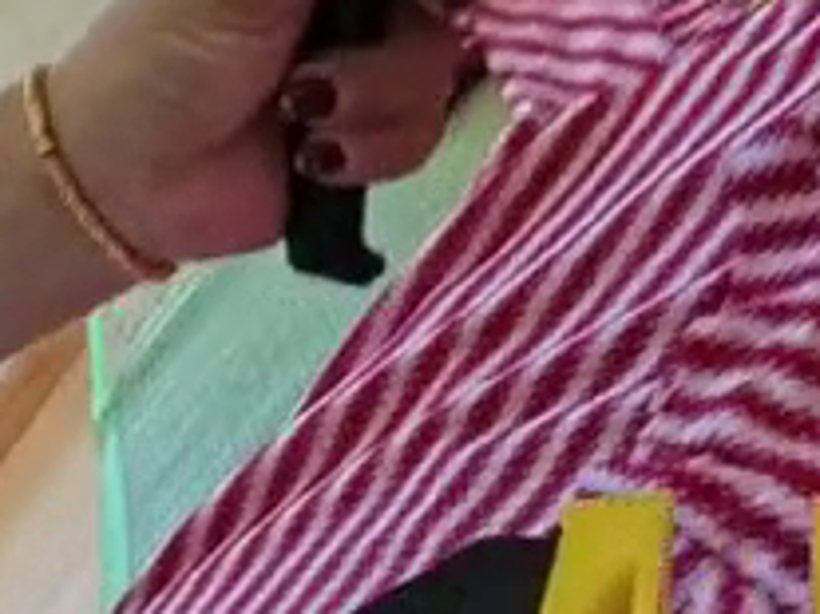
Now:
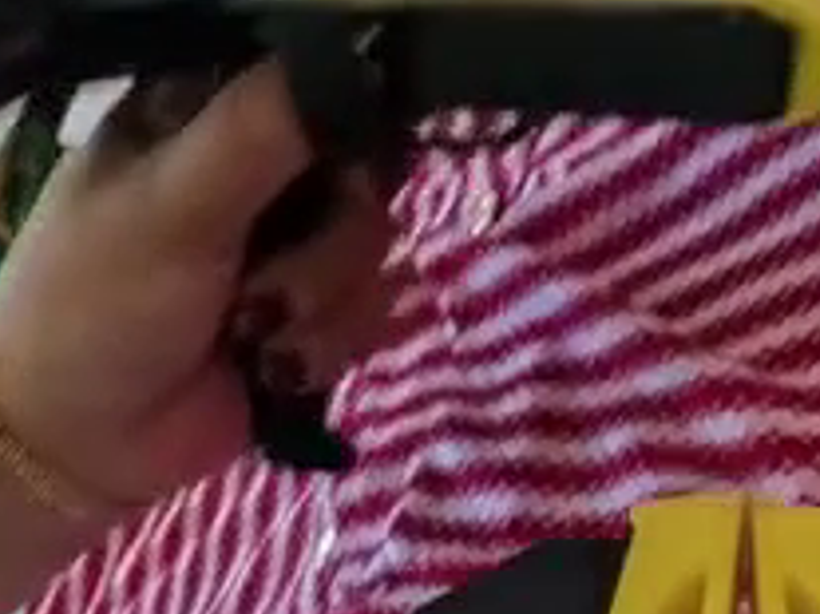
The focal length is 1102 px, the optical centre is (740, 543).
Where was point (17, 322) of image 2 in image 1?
moved
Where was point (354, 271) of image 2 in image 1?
moved
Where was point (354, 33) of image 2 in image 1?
moved
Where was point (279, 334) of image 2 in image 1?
moved
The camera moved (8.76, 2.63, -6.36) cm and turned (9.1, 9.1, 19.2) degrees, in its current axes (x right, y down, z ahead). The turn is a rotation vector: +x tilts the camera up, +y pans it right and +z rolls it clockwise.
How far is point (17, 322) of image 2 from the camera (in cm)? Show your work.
In image 1: it moved, so can't triangulate
Depth by eye ≈ 18.5 cm
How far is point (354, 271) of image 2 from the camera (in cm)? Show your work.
In image 1: it moved, so can't triangulate
Depth by eye ≈ 19.9 cm
